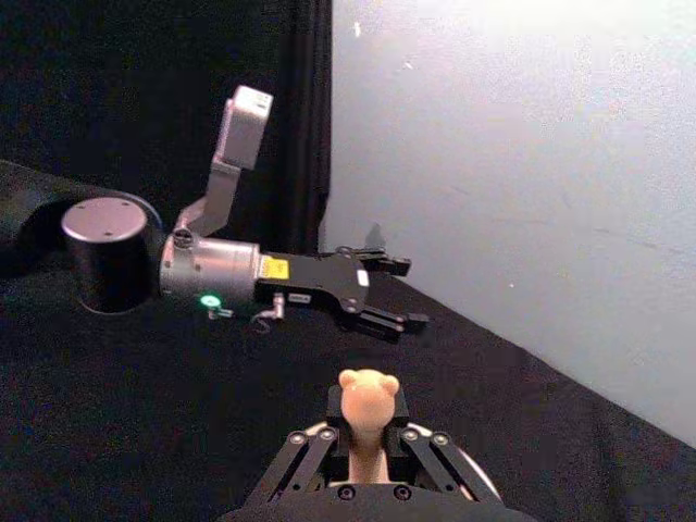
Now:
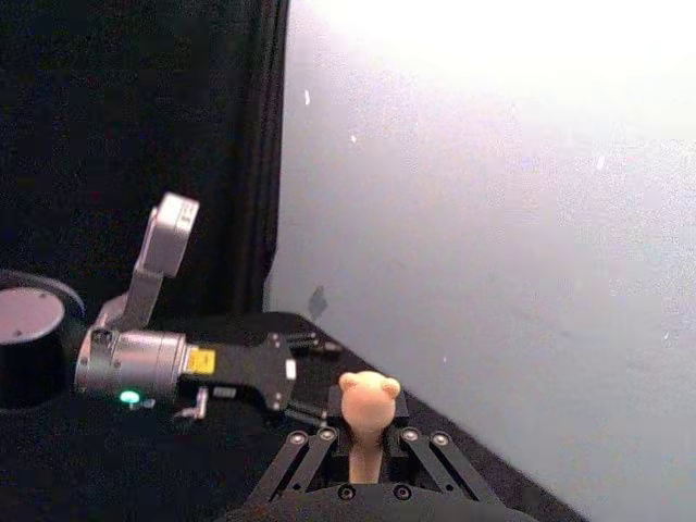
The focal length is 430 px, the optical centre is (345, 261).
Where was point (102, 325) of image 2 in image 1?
[183, 227]
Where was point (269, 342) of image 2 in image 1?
[339, 254]
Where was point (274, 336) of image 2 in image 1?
[344, 249]
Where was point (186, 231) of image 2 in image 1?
[263, 117]
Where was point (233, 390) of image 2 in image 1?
[307, 297]
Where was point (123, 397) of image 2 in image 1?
[204, 300]
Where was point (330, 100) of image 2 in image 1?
[382, 28]
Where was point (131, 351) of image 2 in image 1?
[209, 257]
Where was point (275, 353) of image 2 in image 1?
[346, 264]
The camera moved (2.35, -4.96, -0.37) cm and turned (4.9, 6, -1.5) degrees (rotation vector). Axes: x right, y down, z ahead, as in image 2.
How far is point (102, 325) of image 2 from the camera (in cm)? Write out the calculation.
Match in image 1: (183, 227)
Lens distortion: small
With the camera's turn undone = (183, 227) rotated by (-4.9, -6, 1.5) degrees = (130, 258)
Parallax in y = 258 − 325 = -67 px
Pixels from centre = 258 − 261 = -3 px
Depth = (focal length × move down − pixels from centre × move ahead) / parallax = (430 × (-4.96) − (-3) × (-0.37)) / (-67) = (-2132.8 − 1.11) / (-67) = -2133.91 / (-67) = 31.8 cm
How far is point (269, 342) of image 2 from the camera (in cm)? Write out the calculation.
Match in image 1: (339, 254)
Lens distortion: small
With the camera's turn undone = (339, 254) rotated by (-4.9, -6, 1.5) degrees = (293, 290)
Parallax in y = 290 − 342 = -52 px
Pixels from centre = 290 − 261 = 29 px
Depth = (focal length × move down − pixels from centre × move ahead) / parallax = (430 × (-4.96) − 29 × (-0.37)) / (-52) = (-2132.8 − (-10.73)) / (-52) = -2122.07 / (-52) = 40.8 cm
